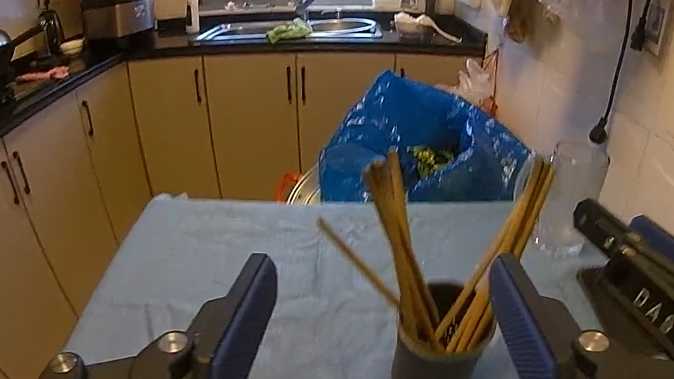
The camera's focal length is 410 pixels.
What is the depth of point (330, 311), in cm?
42.9
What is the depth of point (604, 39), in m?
0.65
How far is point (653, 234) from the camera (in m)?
0.20
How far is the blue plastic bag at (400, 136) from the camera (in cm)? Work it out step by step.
True size ~ 39.6 cm
Edge pixels: (334, 136), (516, 138)
Size in the image = sqrt((516 - 334)**2 + (138 - 136)**2) = 182 px
Distance = focal length * true size / size in the image = 410 * 39.6 / 182 = 89.2 cm
